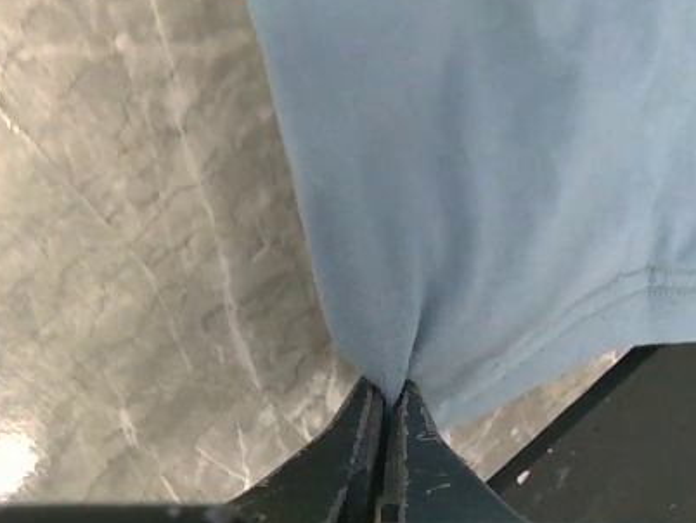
Input: Tell me the distance from the viewpoint to the surface at <312, 250>.
[A] 14.4 inches
[B] 7.2 inches
[C] 28.5 inches
Output: [B] 7.2 inches
Input: Could you figure out which of the surface at <241, 288> and the surface at <667, 352> is farther away?
[A] the surface at <667, 352>
[B] the surface at <241, 288>
Output: [A] the surface at <667, 352>
Input: Is the surface at <77, 4> less than 12 inches away from where the picture was taken?
[A] No
[B] Yes
Output: [B] Yes
Input: Could you check if the surface at <146, 430> is closer to the camera than 10 inches?
[A] No
[B] Yes
Output: [B] Yes
Input: How far off is the surface at <542, 139> from whoever took this picture?
[A] 7.7 inches
[B] 23.5 inches
[C] 13.5 inches
[D] 41.0 inches
Output: [A] 7.7 inches
Input: what depth is the surface at <352, 94> at
[A] 7.2 inches
[B] 10.9 inches
[C] 16.5 inches
Output: [A] 7.2 inches
Input: Estimate, in the real 3D scene, the distance from the surface at <352, 94> to the surface at <667, 352>.
[A] 32.9 inches
[B] 10.5 inches
[C] 5.9 inches
[D] 18.6 inches
Output: [C] 5.9 inches
